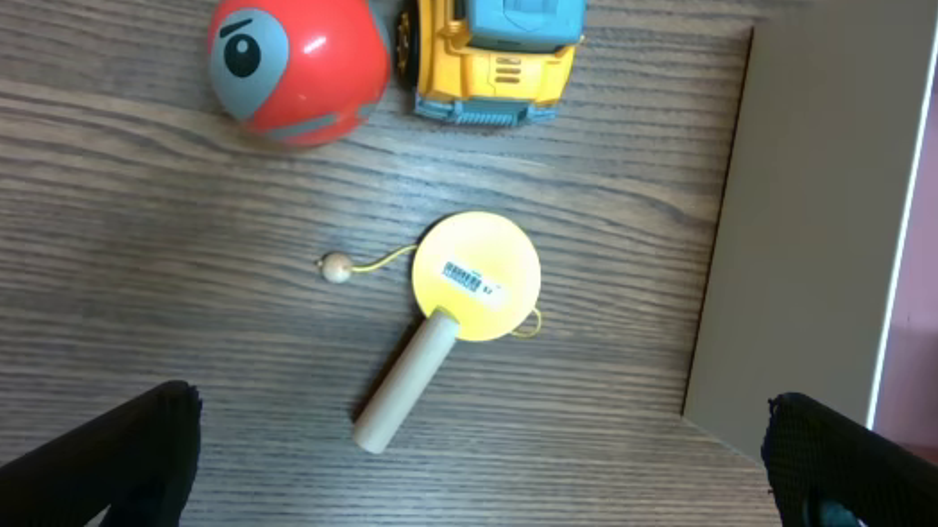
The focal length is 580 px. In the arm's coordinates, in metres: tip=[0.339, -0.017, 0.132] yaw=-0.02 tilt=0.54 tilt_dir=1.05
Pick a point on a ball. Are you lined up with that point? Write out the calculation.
Ball: at (298, 36)
Spot straight below the gripper: (385, 293)
Error right in the picture ≈ -0.033 m
Error up in the picture ≈ 0.082 m
Picture right, in the arm's axes = (cos(yaw), sin(yaw)) = (cos(-0.02), sin(-0.02)) = (1.000, -0.020)
Picture up, in the arm's axes = (-sin(yaw), cos(yaw)) = (0.020, 1.000)
Move = error right × picture right + error up × picture up = -0.033 × (1.000, -0.020) + 0.082 × (0.020, 1.000) = (-0.031, 0.083) m
Goal = tip + move = (0.339, -0.017) + (-0.031, 0.083) = (0.308, 0.066) m
Length of the move = √((-0.031)² + 0.083²) = 0.089 m
Lined up (within 0.02 m)? 0.089 ≥ 0.02, so no
